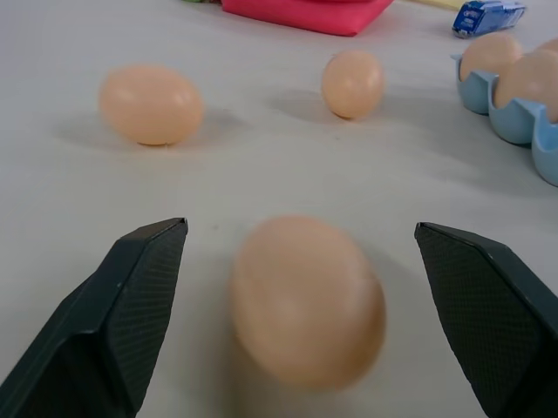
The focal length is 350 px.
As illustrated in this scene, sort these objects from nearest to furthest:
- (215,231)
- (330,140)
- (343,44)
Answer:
(215,231) → (330,140) → (343,44)

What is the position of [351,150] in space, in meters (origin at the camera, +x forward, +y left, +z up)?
(0.188, -0.040, 0.033)

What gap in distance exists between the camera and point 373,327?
84 mm

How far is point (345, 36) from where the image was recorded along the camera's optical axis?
0.373m

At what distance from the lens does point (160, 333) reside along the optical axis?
0.258 feet

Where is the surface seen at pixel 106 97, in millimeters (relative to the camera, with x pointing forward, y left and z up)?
(159, 80, 53)

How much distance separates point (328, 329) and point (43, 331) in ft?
0.182

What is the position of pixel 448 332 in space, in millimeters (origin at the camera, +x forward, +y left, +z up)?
(83, -41, -30)

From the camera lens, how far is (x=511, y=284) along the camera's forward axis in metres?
0.065

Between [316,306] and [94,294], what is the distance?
46 millimetres

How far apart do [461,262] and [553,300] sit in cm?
2.0

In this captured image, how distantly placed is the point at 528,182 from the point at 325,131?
0.112m

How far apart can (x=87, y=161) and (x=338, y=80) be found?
0.142m

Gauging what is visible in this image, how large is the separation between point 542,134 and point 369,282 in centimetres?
15.9

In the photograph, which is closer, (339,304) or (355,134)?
(339,304)

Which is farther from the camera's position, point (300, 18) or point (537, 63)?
point (300, 18)

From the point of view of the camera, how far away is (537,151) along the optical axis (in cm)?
17.7

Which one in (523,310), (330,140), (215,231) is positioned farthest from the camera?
(330,140)

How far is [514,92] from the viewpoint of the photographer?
199 millimetres

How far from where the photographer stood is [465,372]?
7.5 centimetres

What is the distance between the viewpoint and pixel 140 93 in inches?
6.16

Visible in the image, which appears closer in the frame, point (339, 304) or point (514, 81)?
point (339, 304)

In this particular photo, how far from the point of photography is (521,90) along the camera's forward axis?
19.6 cm
